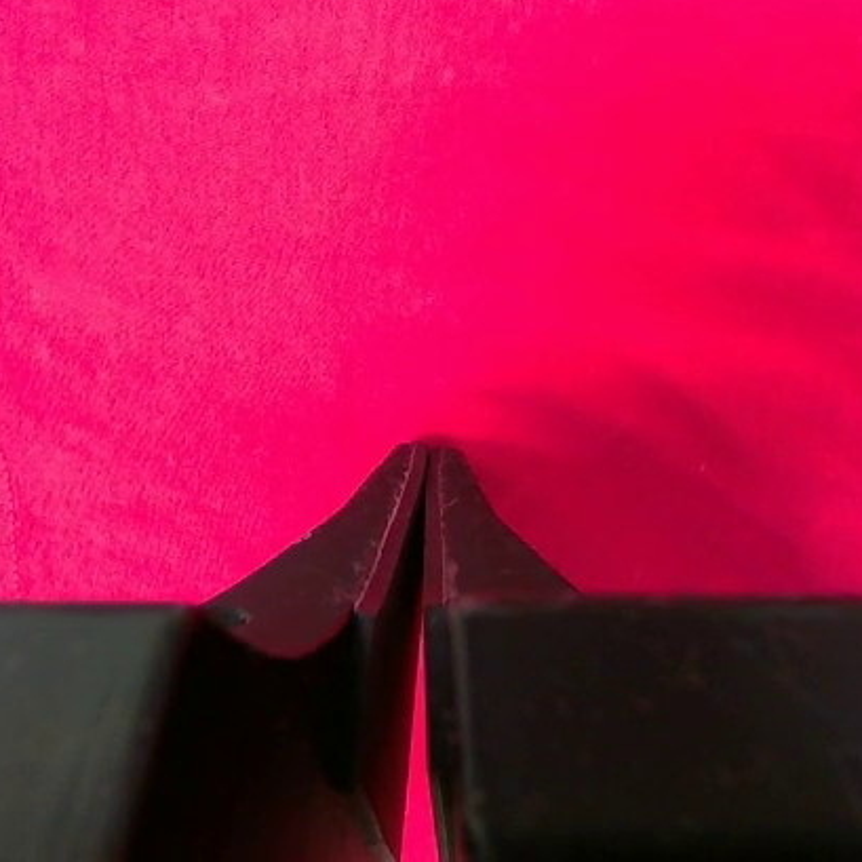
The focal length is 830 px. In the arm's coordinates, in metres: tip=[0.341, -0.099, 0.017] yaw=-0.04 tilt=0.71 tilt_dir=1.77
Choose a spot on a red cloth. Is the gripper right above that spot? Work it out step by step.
Red cloth: pixel (694, 186)
Going straight down, the gripper lands at: (428, 463)
Error right in the image ~ 0.044 m
Error up in the image ~ 0.049 m
Image right, in the arm's axes = (cos(yaw), sin(yaw)) = (cos(-0.04), sin(-0.04)) = (0.999, -0.040)
Image up, in the arm's axes = (-sin(yaw), cos(yaw)) = (0.040, 0.999)
Move = error right * image right + error up * image up = 0.044 * (0.999, -0.040) + 0.049 * (0.040, 0.999) = (0.046, 0.047) m
Target = tip + move = (0.341, -0.099) + (0.046, 0.047) = (0.387, -0.052) m
Length of the move = sqrt(0.046**2 + 0.047**2) = 0.066 m
Lined up (within 0.02 m)? 0.066 >= 0.02, so no
